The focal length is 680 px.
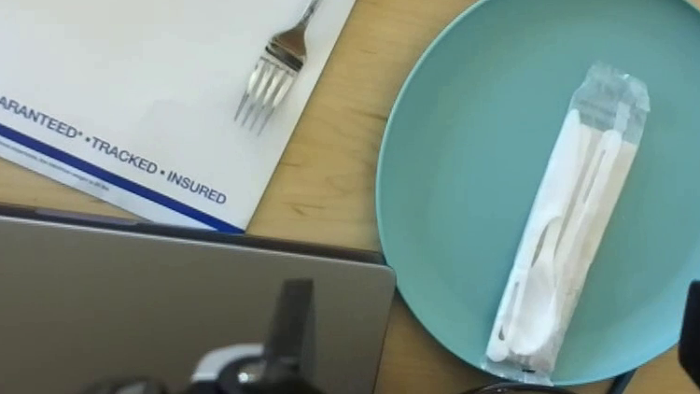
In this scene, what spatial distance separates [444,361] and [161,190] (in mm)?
215

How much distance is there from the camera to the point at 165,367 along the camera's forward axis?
391mm

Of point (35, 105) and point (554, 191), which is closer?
point (35, 105)

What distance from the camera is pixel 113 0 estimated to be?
0.386m

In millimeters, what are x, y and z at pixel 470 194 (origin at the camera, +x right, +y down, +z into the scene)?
(78, -1, 442)

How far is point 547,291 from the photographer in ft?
1.462

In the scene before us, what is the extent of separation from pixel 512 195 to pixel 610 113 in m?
0.081

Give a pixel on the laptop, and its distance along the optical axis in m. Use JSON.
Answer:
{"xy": [75, 311], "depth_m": 0.375}

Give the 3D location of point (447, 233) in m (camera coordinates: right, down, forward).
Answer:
(0.064, 0.024, 0.443)

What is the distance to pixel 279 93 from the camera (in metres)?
0.408

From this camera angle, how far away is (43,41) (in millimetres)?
383

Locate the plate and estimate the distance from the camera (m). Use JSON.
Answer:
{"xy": [484, 122], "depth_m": 0.437}

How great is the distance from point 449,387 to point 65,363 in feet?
0.793

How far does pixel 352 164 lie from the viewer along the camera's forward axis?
0.425 m

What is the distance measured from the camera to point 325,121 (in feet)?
1.371

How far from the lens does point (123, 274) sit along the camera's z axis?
376mm

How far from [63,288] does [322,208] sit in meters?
0.154

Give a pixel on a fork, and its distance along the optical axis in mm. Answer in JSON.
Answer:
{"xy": [288, 45], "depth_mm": 403}

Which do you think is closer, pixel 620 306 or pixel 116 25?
pixel 116 25

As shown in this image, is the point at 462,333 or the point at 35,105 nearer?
the point at 35,105
